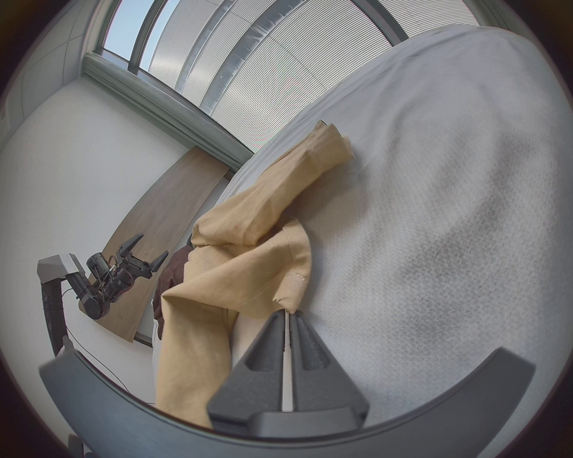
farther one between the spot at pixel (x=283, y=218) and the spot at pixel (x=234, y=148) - the spot at pixel (x=234, y=148)
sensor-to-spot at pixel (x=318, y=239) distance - 0.104 meters
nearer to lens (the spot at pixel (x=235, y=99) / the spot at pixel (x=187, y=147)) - the spot at pixel (x=235, y=99)
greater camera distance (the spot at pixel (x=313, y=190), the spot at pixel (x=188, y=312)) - the spot at pixel (x=313, y=190)
